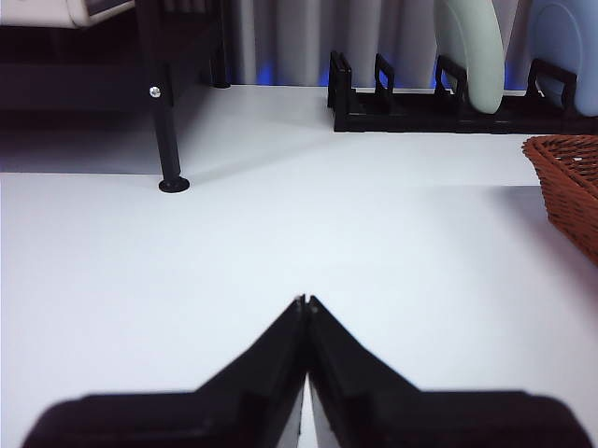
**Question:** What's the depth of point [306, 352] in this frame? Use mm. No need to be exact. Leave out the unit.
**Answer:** 112

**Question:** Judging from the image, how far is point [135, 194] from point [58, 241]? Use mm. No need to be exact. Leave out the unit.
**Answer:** 87

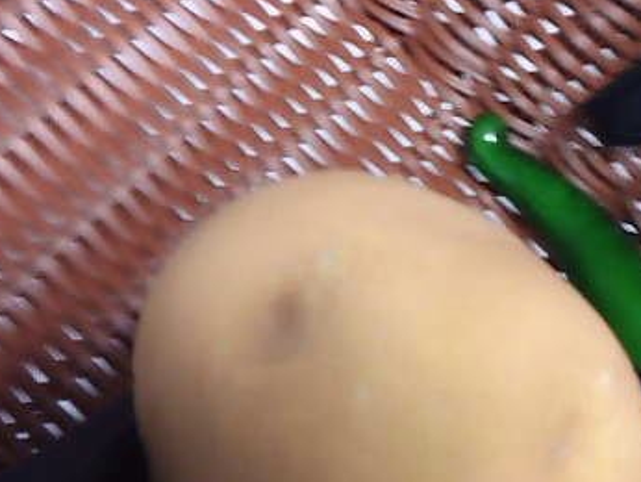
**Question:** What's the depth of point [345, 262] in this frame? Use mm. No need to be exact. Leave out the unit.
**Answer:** 90

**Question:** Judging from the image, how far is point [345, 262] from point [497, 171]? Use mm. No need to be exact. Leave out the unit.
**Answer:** 134

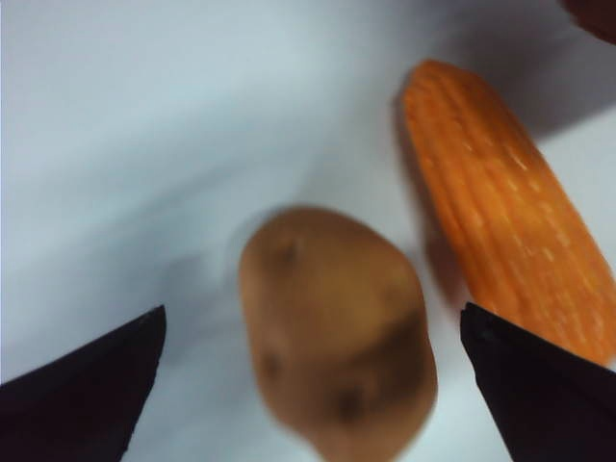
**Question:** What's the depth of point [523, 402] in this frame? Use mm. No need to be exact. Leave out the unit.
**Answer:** 79

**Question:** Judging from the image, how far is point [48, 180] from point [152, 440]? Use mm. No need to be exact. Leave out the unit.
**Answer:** 166

